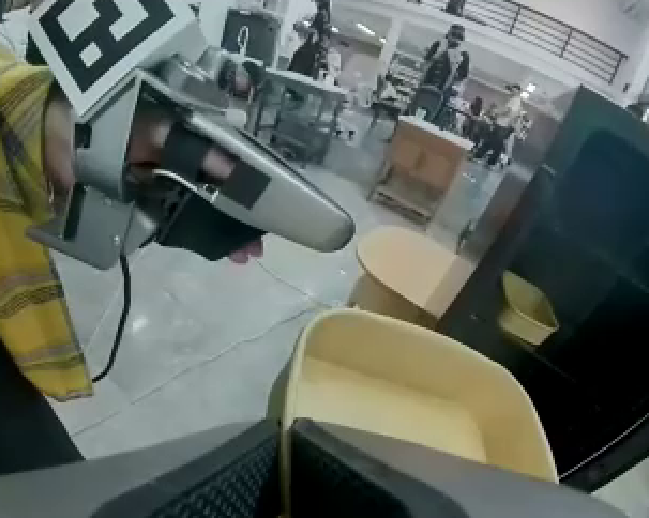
[request] Give the pixel coordinates of any container. Format: JSON
[reply] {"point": [414, 409]}
[request] How far does the spot at pixel <67, 82> lie from the point of view of this shot (metres)? Round it. Format: JSON
[reply] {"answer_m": 0.10}
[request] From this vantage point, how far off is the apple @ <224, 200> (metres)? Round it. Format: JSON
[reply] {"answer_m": null}
